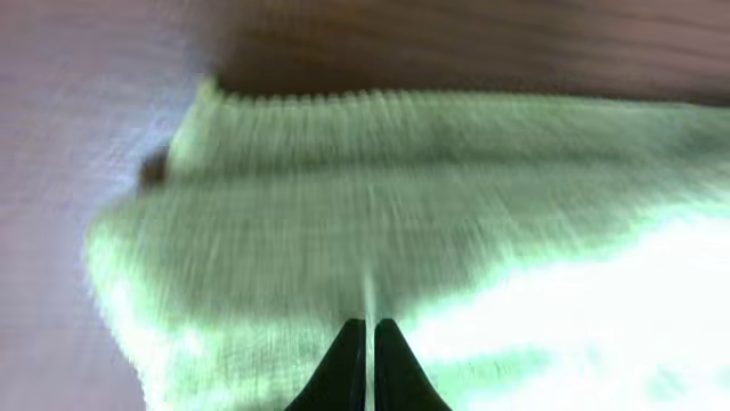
Is point [391, 349] at less than 5 centimetres from the camera? Format: JSON
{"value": false}
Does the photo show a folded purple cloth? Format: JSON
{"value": false}
What's the camera's distance to the cloth at [376, 206], in cm? Format: JSON
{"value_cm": 8.9}
